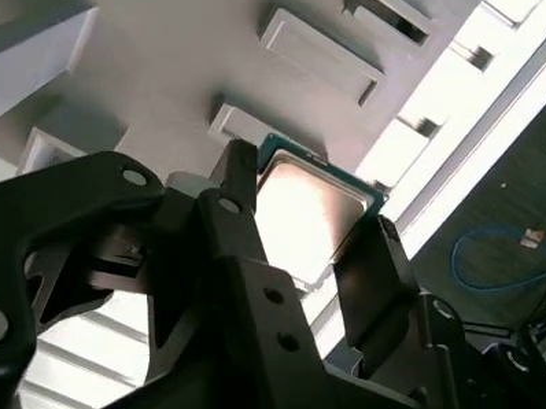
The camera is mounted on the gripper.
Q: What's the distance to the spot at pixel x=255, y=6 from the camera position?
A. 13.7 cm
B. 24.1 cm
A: B
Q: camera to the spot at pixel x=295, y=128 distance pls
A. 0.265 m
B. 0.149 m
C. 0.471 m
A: A
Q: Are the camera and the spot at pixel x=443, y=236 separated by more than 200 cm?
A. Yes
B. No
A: B
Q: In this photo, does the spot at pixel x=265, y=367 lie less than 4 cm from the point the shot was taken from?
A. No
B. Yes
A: A
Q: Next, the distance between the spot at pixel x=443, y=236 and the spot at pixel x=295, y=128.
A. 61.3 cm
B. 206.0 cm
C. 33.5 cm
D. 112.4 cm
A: D
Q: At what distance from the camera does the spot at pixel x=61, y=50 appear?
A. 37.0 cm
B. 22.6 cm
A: B
